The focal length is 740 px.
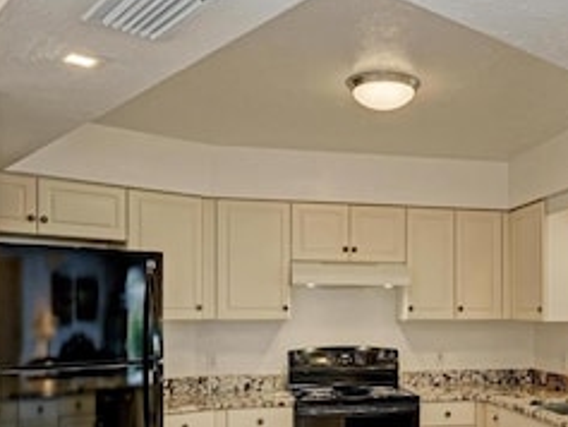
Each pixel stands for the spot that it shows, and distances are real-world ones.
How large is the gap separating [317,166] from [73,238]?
1494mm

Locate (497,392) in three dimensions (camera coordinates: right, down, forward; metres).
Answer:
(1.40, 1.17, 4.59)

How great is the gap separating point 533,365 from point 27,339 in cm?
332

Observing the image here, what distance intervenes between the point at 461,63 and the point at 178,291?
2218mm

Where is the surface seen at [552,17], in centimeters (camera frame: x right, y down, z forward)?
(62, -45, 170)

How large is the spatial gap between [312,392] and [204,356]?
28.7 inches

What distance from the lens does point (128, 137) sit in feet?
14.3

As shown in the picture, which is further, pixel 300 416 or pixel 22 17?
pixel 300 416

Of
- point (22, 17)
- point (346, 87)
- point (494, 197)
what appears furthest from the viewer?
point (494, 197)

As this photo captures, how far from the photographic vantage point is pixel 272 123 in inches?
161

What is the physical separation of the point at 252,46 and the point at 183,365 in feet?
7.85

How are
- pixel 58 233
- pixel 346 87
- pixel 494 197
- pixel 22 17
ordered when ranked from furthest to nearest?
pixel 494 197, pixel 58 233, pixel 346 87, pixel 22 17

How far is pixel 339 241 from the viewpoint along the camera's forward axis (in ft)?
15.4

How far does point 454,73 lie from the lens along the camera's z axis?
3105mm

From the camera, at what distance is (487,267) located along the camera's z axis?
15.8 feet

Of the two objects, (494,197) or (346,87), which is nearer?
(346,87)

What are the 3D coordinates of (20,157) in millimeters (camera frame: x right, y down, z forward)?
(-1156, -229, 3670)

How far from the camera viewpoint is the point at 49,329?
3.46 m

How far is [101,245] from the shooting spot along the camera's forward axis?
14.1 feet

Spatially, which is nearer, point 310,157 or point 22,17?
point 22,17

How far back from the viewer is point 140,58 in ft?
7.25

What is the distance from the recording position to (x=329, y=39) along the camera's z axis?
2810 millimetres

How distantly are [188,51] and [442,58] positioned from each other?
47.3 inches
